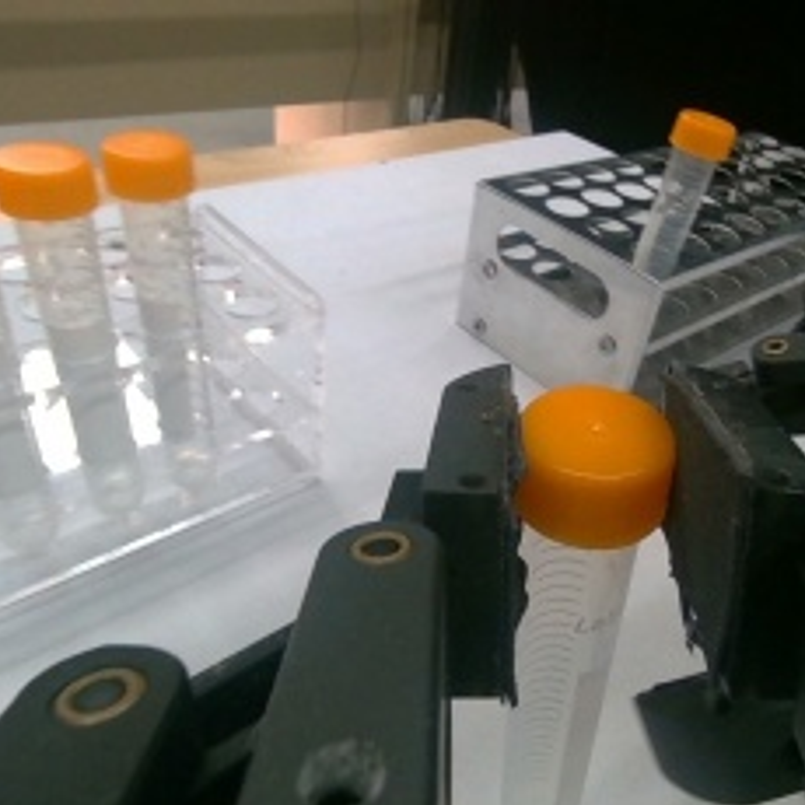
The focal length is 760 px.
Question: I want to know how far the orange-capped tube at <596, 432> is from the camera. No need to be exact.
Answer: The depth is 11 cm.

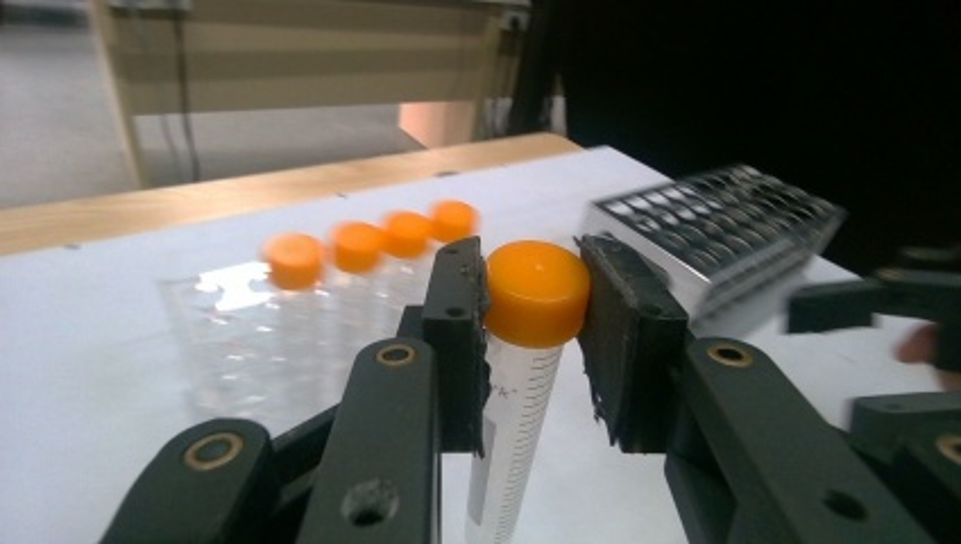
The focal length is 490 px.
Question: I want to know how far the perforated metal rack is from the camera. No need to be exact.
Answer: The depth is 36 cm.

